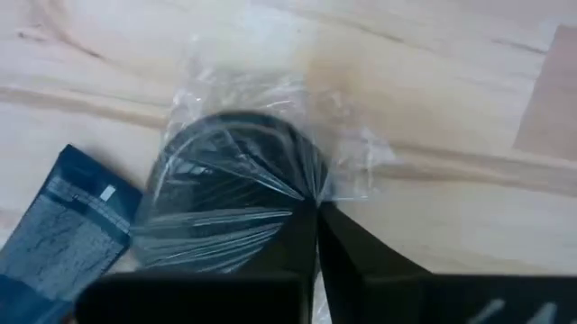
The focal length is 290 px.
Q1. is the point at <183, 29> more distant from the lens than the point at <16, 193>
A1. No

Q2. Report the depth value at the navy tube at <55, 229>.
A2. In camera coordinates, the navy tube at <55, 229> has a depth of 11.7 cm.

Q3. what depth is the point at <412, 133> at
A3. The depth of the point at <412, 133> is 11.1 cm.

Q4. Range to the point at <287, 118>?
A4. The point at <287, 118> lies at roughly 11.3 cm from the camera.

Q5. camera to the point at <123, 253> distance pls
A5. The photo places the point at <123, 253> at a depth of 12.3 cm.

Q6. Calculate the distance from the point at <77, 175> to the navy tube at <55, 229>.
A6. The distance of the point at <77, 175> from the navy tube at <55, 229> is about 2.3 cm.

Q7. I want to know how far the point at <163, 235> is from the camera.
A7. From the viewpoint of this photo, the point at <163, 235> is 12.0 cm away.

